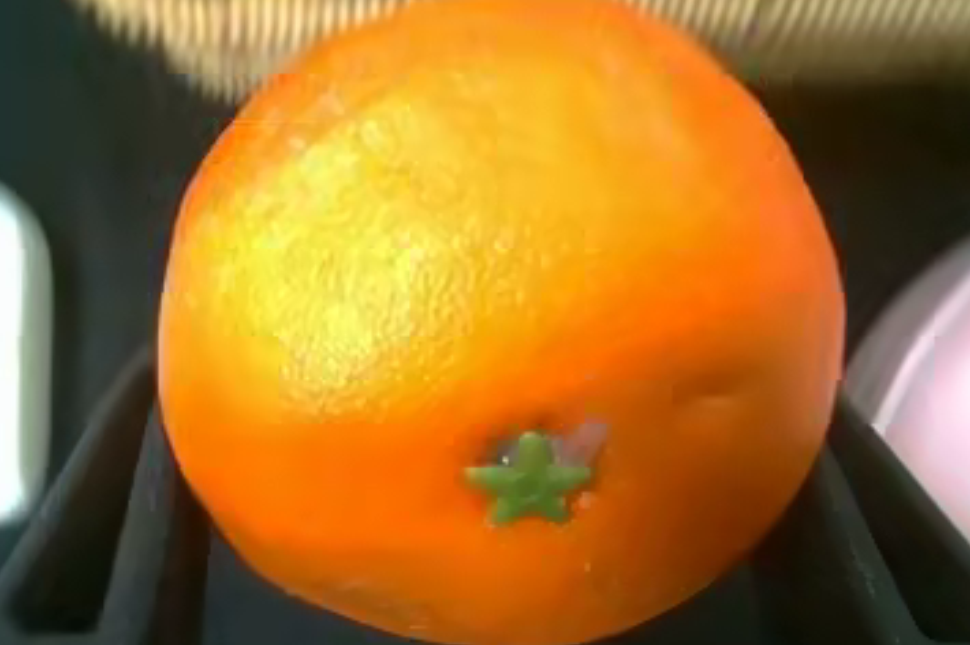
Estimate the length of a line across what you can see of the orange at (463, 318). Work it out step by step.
True span ≈ 7.2 cm
Edges: (162, 318), (842, 318)
Span in pixels = 842 - 162 = 680 px
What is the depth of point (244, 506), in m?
0.094
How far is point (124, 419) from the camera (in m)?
0.108
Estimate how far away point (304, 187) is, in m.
0.085
